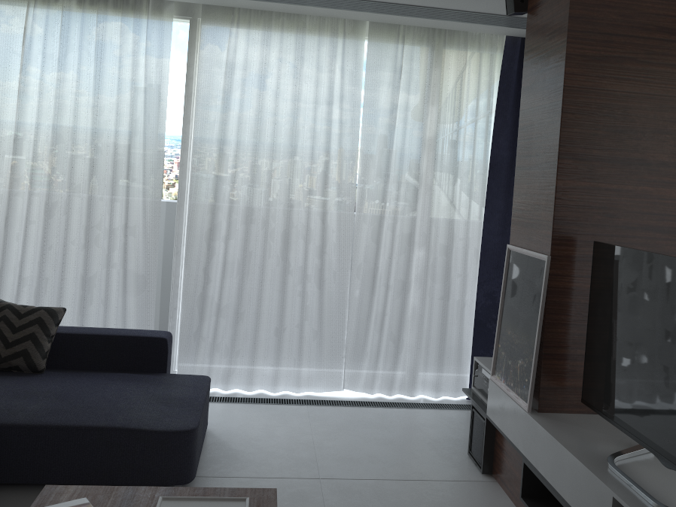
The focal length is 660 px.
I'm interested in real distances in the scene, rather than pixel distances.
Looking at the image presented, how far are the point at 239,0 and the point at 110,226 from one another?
169 cm

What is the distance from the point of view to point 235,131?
440 centimetres

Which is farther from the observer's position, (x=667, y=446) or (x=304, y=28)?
(x=304, y=28)

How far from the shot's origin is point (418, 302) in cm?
465

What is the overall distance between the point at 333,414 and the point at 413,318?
2.87ft

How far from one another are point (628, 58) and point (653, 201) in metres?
0.66

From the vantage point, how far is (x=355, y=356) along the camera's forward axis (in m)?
4.65

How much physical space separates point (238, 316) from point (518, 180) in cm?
210

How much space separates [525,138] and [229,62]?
2.05 m

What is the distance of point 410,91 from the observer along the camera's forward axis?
4474mm

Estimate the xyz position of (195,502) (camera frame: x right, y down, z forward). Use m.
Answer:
(-0.48, 0.84, 2.36)

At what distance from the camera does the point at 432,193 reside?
4.56 m

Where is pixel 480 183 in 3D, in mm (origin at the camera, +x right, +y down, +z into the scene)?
(998, -487, 4610)

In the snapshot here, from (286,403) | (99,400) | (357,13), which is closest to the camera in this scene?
(99,400)

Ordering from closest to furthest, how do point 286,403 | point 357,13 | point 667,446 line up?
point 667,446
point 357,13
point 286,403

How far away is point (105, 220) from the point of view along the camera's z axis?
175 inches

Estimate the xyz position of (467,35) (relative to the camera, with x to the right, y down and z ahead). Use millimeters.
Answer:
(894, -1496, 4443)

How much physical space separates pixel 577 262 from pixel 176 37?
301cm

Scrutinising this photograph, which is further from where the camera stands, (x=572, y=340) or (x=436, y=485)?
(x=436, y=485)

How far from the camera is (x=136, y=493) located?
7.86 ft

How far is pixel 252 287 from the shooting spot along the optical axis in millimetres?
4536

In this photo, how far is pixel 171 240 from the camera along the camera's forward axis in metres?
4.58

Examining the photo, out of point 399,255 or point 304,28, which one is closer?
point 304,28
